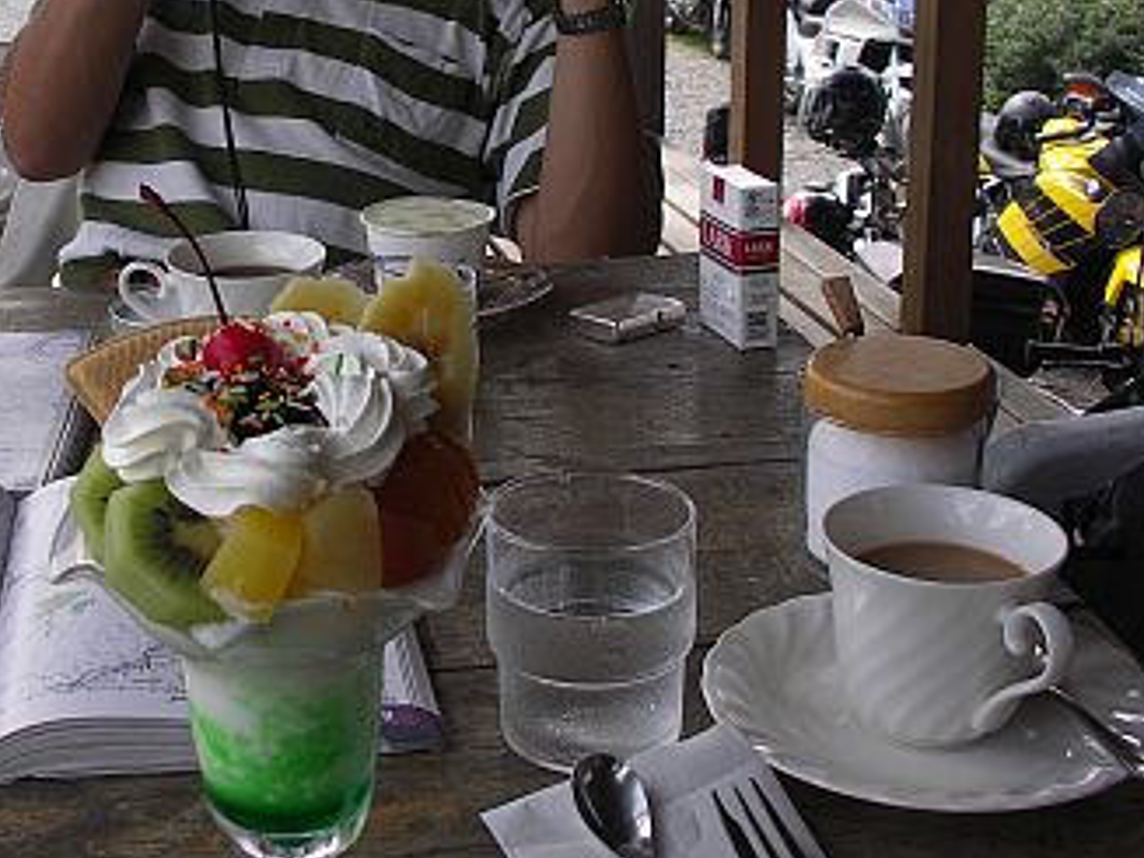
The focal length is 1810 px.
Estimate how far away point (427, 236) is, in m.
1.088
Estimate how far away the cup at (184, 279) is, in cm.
97.3
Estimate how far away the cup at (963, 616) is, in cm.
59.7
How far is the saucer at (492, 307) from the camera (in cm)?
112.3
